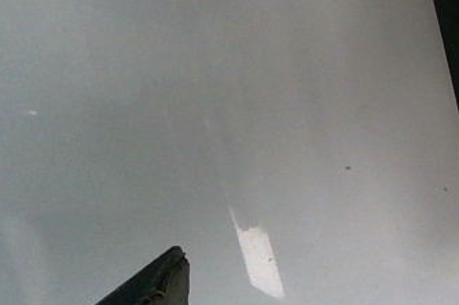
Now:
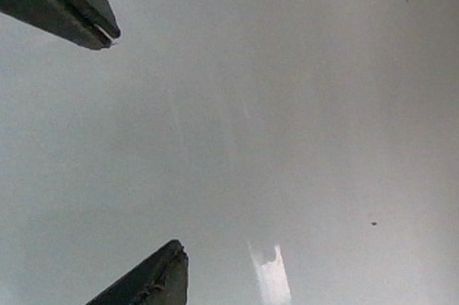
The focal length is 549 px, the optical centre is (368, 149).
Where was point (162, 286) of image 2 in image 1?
on the gripper
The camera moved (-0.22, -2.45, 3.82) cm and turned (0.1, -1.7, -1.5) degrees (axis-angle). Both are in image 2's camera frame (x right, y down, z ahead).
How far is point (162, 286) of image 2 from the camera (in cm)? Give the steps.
Same point in image 1: it moves with the camera, so can't triangulate
Depth ≈ 8.9 cm
